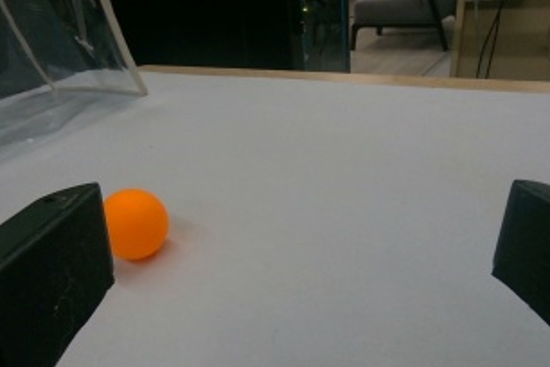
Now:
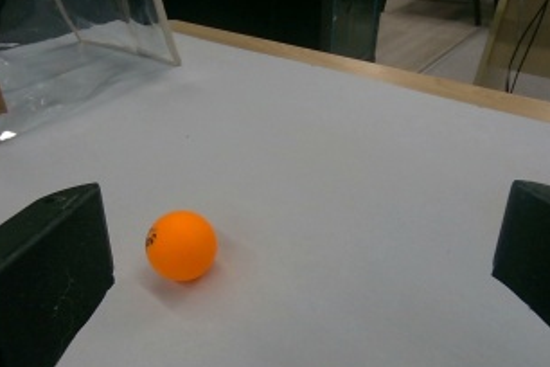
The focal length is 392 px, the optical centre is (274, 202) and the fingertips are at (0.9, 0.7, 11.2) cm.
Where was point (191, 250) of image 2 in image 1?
[139, 226]
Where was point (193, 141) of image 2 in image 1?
[157, 150]
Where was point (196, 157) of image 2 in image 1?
[160, 162]
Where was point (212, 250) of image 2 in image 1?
[164, 228]
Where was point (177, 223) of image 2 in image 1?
[124, 200]
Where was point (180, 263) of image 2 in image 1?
[129, 237]
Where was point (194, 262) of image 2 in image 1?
[143, 238]
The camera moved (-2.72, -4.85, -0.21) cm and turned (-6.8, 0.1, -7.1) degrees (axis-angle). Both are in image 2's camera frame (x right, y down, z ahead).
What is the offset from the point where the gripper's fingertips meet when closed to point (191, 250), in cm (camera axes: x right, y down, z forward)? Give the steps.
Same point in image 1: (139, 226)
Lens distortion: small
With the camera's turn undone = (139, 226) rotated by (6.8, -0.1, 7.1) degrees = (139, 163)
Disparity in y = 163 - 250 = -87 px
Pixels from centre = 163 - 202 = -39 px
Depth = (focal length · move down - pixels from centre · move ahead) / disparity = (392 · (-4.85) - (-39) · (-0.21)) / (-87) = (-1901.2 - 8.19) / (-87) = -1909.39 / (-87) = 21.9 cm
Right of the camera = (x - centre x) · depth / focal length = (191 - 274) · 21.9 / 392 = -4.6 cm
Down from the camera = (y - centre y) · depth / focal length = (250 - 202) · 21.9 / 392 = 2.7 cm
Offset = (right, down, depth) - fingertips = (-4.6, 2.7, 21.9) - (0.9, 0.7, 11.2) = (-5.5, 2.0, 10.7) cm
Would closing now pinch that exact spot? no
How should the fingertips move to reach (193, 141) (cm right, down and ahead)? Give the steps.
Same point in image 1: (157, 150)
Lens distortion: small
With the camera's turn undone = (157, 150) rotated by (6.8, -0.1, 7.1) degrees = (164, 87)
Disparity in y = 87 - 141 = -54 px
Pixels from centre = 87 - 202 = -115 px
Depth = (focal length · move down - pixels from centre · move ahead) / disparity = (392 · (-4.85) - (-115) · (-0.21)) / (-54) = (-1901.2 - 24.15) / (-54) = -1925.35 / (-54) = 35.7 cm
Right of the camera = (x - centre x) · depth / focal length = (193 - 274) · 35.7 / 392 = -7.4 cm
Down from the camera = (y - centre y) · depth / focal length = (141 - 202) · 35.7 / 392 = -5.6 cm
Offset = (right, down, depth) - fingertips = (-7.4, -5.6, 35.7) - (0.9, 0.7, 11.2) = (-8.3, -6.3, 24.5) cm
Would closing now pinch that exact spot? no
